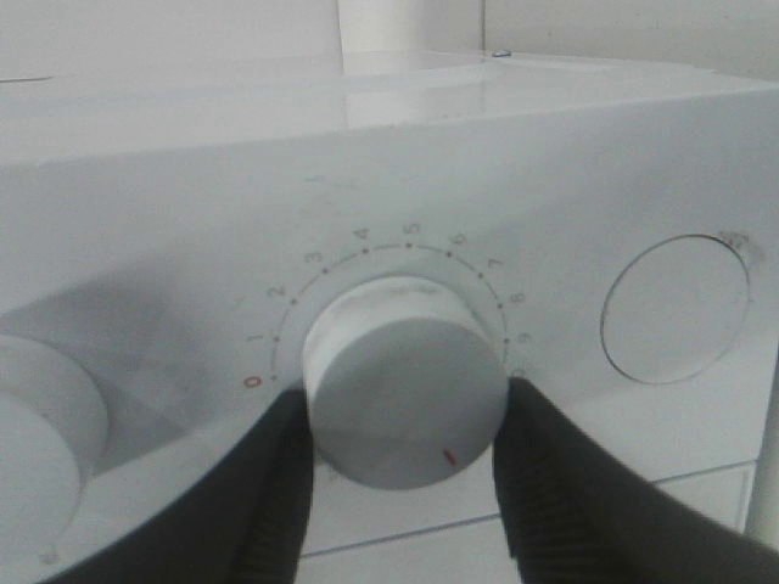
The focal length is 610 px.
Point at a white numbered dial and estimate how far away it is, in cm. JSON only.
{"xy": [402, 371], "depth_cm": 10.5}
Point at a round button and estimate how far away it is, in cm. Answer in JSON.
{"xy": [676, 310], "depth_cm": 13.0}
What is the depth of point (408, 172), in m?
0.109
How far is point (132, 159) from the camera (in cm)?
10.0
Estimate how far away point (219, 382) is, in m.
0.116
